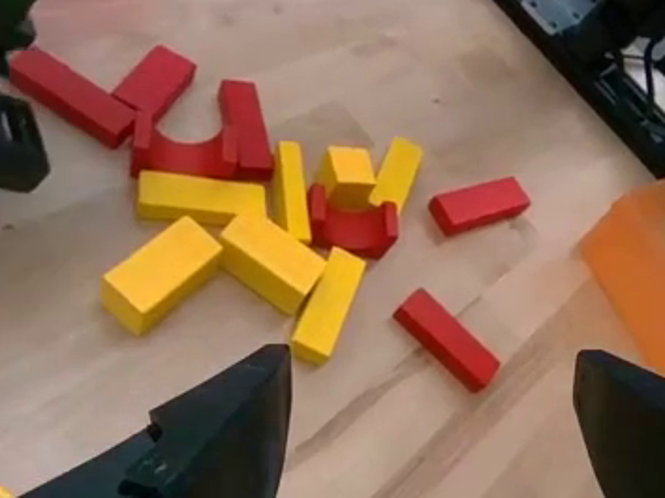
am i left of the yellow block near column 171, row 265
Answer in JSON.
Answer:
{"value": false}
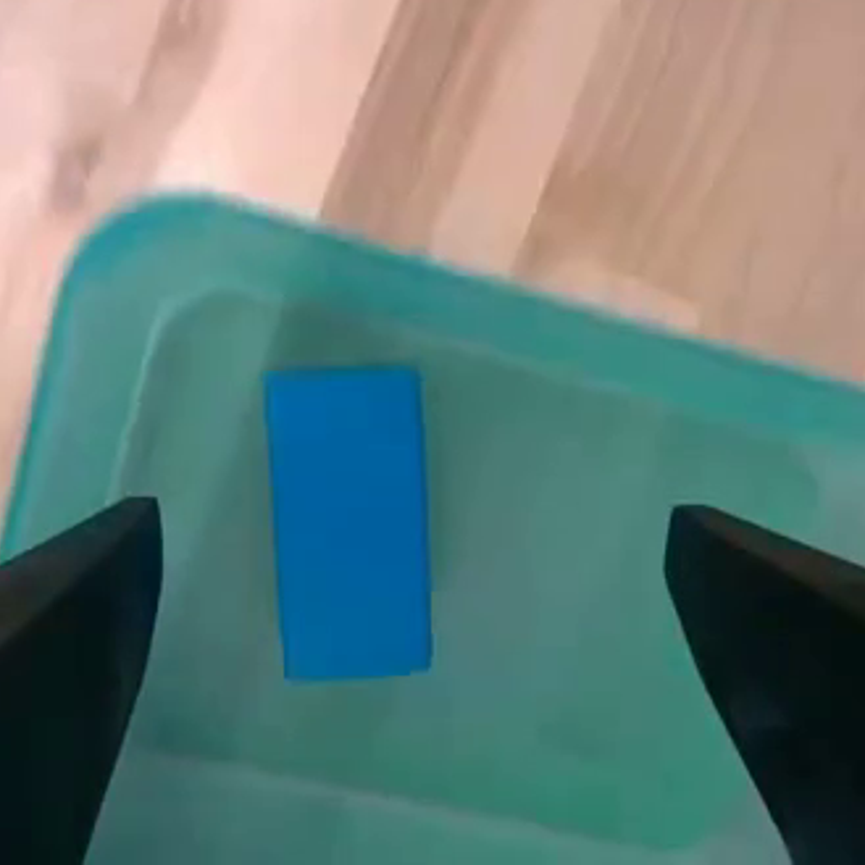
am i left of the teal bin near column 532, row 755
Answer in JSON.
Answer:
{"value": true}
